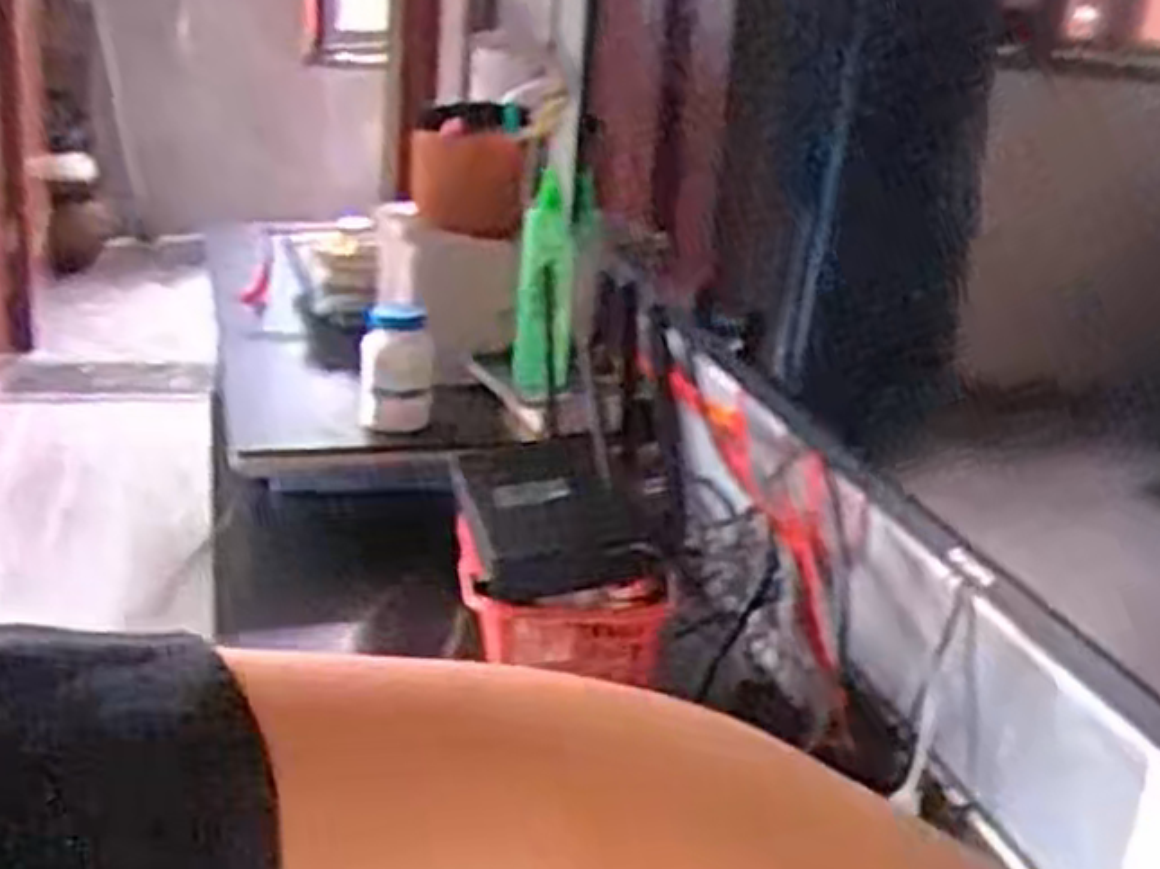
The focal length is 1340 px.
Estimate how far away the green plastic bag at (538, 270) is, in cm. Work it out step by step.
Edge pixels: (544, 168), (539, 400)
True span ~ 22.0 cm
Apparent span = sqrt((544 - 539)**2 + (400 - 168)**2) = 232 px
Distance from the camera = focal length * true span / apparent span = 1340 * 22.0 / 232 = 127.1 cm
